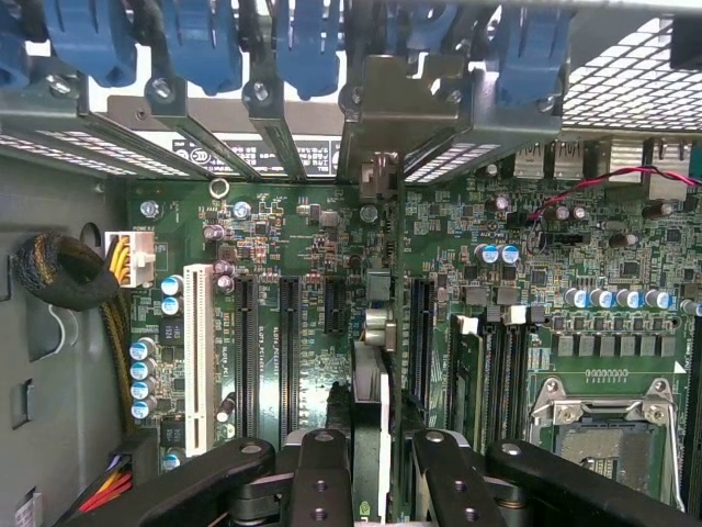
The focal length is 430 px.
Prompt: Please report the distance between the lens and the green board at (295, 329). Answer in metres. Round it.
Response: 0.20

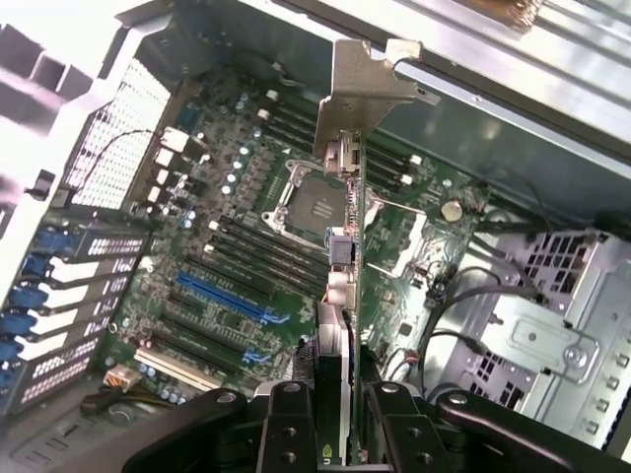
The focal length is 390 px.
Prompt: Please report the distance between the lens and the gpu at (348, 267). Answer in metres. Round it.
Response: 0.15

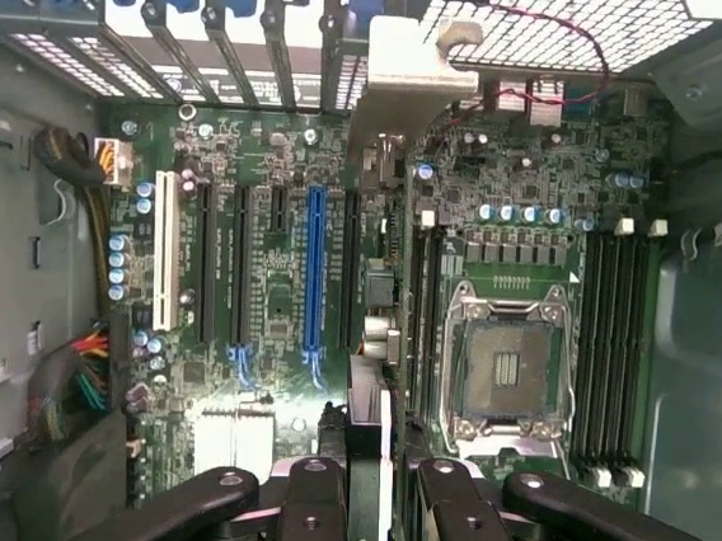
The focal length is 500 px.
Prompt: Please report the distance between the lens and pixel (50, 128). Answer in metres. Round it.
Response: 0.21

